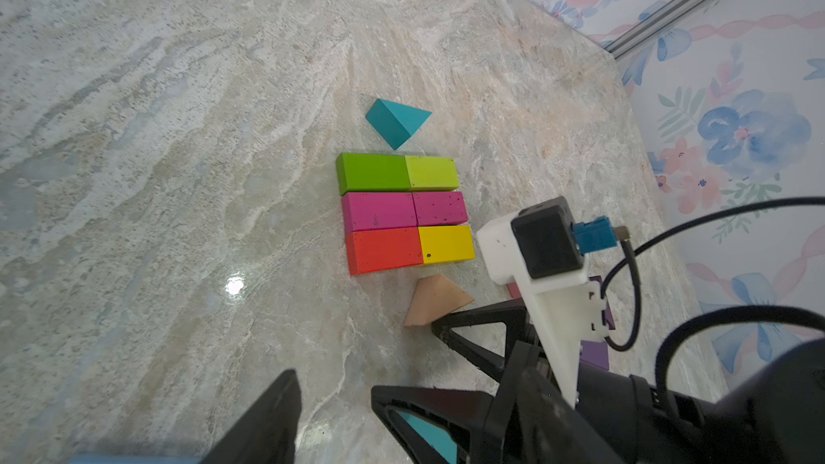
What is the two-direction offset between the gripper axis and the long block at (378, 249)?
Left by 2.5 centimetres; down by 5.8 centimetres.

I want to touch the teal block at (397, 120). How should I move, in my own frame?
Left by 1.2 centimetres; up by 1.6 centimetres; forward by 21.7 centimetres.

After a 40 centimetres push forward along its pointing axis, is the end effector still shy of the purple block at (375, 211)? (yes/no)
No.

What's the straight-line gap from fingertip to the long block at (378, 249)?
About 15.6 centimetres.

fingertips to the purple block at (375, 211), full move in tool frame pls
Left by 2.9 centimetres; down by 3.8 centimetres; forward by 16.3 centimetres.

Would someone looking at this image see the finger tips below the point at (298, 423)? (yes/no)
No.

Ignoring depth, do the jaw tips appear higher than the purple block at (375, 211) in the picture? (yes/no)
No.

